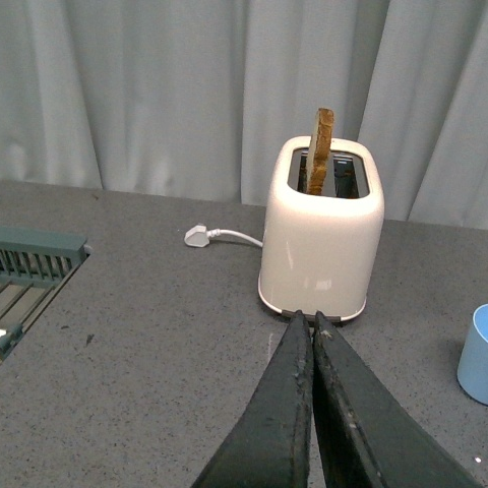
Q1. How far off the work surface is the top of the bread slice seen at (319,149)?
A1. It reaches 237 mm.

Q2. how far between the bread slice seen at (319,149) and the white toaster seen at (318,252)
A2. Estimated: 107 mm.

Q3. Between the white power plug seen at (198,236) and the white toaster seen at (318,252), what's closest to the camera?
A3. I'd say the white toaster.

